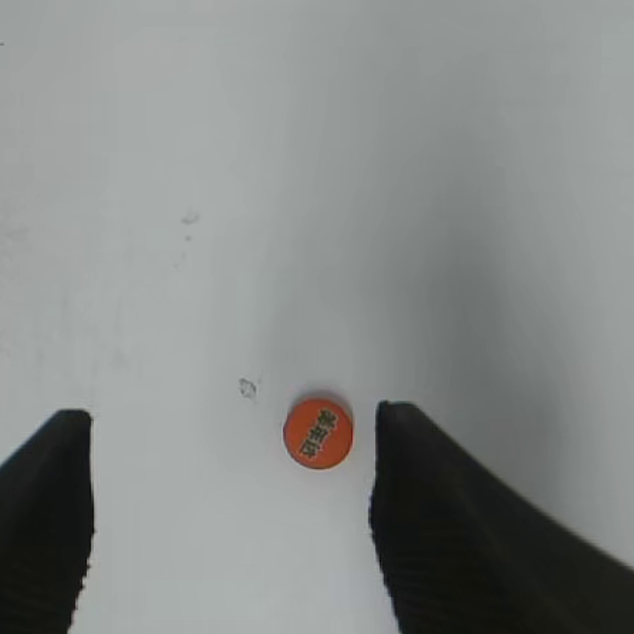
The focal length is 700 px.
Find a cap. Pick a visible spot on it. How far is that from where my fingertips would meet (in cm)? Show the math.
Where the fingertips would meet: at (233, 461), depth ≈ 12.1 cm
Cap: at (317, 431), depth ≈ 28.5 cm
Forward = object depth - fingertip depth = 28.5 - 12.1 = 16.4 cm
Right of the fingertips ≈ 3.3 cm
Down from the fingertips ≈ 2.2 cm
Distance = √(forward² + right² + down²) = √(16.4² + 3.3² + 2.2²) = 16.9 cm
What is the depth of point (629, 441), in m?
0.278
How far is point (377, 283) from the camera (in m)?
0.301
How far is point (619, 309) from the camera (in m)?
0.285
